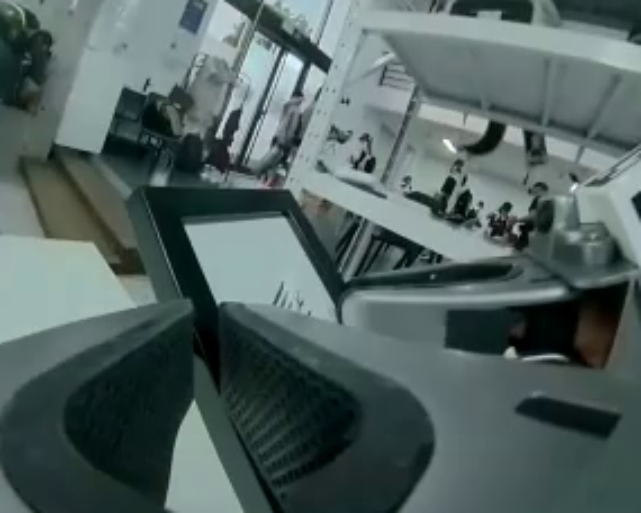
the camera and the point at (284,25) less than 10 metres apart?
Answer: yes
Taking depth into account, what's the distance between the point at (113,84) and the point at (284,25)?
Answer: roughly 3521 millimetres
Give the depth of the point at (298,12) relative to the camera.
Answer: roughly 5026 millimetres
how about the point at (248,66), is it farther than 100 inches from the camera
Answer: yes
